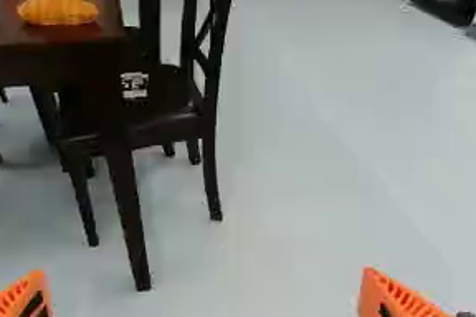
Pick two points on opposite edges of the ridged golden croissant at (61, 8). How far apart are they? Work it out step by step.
Real span ≈ 13.3 cm
Edge pixels: (19, 8), (96, 8)
Span in pixels = 96 - 19 = 77 px
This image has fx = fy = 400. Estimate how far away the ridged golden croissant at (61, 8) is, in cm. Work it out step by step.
Depth = focal length · real span / span in pixels = 400 · 13.3 / 77 = 69.1 cm
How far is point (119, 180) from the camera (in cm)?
88.2
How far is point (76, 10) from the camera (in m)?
0.69
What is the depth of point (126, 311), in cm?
106.2
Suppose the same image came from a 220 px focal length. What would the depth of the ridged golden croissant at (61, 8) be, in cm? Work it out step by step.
Depth = focal length · real span / span in pixels = 220 · 13.3 / 77 = 38.0 cm
